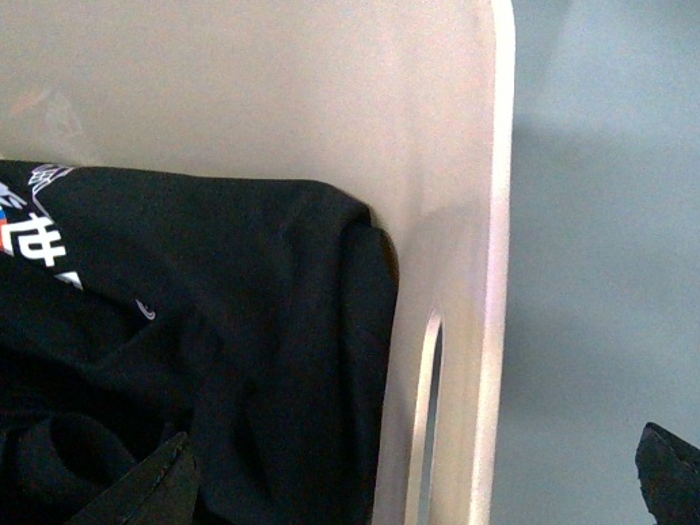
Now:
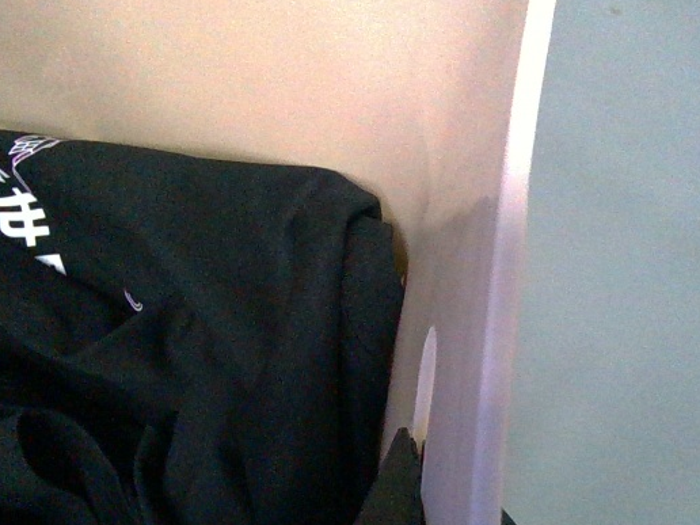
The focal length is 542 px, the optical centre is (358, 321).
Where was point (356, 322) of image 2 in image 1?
moved
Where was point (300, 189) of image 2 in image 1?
moved
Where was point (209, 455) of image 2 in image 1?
moved
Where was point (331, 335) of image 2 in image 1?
moved
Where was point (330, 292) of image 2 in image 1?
moved
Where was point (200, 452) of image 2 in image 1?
moved
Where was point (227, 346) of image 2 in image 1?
moved
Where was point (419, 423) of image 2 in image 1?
moved
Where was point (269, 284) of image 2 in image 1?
moved
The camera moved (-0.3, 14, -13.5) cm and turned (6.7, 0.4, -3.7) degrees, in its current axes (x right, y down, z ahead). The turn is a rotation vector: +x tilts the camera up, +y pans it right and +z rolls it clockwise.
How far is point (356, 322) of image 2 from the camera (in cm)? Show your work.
Same point in image 1: it moved, so can't triangulate
Depth by eye: about 17.5 cm
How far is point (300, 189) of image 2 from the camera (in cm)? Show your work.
Same point in image 1: it moved, so can't triangulate
Depth by eye: about 19.3 cm
